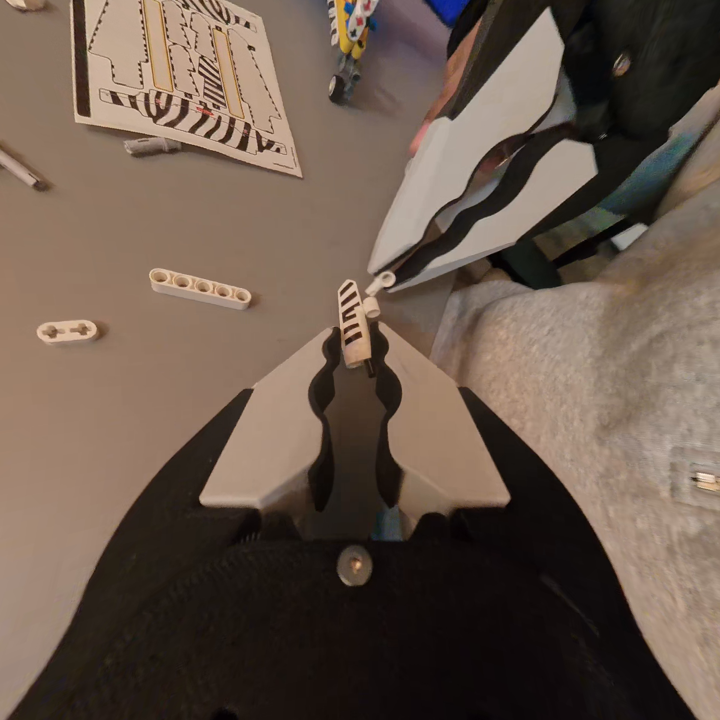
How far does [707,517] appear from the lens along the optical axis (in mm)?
113

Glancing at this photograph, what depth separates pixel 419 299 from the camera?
0.207m

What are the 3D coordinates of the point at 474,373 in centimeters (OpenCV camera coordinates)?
(7.0, 0.8, 18.4)

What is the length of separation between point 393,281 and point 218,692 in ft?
0.453

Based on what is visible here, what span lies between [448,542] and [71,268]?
0.516ft

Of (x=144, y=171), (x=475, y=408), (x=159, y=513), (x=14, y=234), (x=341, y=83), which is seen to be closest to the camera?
(x=159, y=513)

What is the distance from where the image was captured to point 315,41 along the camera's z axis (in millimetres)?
243

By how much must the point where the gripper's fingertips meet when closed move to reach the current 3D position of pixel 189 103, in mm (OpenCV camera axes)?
(-92, -123, 9)

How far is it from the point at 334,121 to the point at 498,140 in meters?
0.159

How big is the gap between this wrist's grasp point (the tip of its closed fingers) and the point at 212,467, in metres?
0.097

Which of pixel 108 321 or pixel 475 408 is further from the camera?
pixel 108 321

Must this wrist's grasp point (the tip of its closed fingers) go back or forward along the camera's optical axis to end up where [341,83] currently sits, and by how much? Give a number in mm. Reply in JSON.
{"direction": "forward", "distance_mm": 66}

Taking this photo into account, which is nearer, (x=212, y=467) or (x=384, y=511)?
(x=212, y=467)

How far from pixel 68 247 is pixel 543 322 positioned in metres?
0.250

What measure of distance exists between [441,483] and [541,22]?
148 millimetres

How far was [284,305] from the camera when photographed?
0.156 meters

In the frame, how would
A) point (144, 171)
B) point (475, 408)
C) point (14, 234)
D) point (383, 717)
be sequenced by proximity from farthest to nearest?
point (144, 171), point (14, 234), point (475, 408), point (383, 717)

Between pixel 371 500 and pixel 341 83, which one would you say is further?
pixel 341 83

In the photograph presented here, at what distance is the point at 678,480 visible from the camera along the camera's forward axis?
12.3 cm

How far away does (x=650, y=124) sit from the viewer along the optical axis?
0.120 meters

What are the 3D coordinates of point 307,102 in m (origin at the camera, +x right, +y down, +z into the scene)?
(-0.037, -0.184, 0.215)

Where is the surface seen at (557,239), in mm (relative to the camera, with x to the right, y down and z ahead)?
(1099, -670, 1679)

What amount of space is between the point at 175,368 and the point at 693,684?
20.8cm

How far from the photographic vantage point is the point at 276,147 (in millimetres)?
184

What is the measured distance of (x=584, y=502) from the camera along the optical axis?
0.441ft

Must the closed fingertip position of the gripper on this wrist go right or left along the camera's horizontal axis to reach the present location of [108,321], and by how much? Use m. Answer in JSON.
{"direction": "left", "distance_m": 0.097}

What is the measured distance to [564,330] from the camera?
0.196m
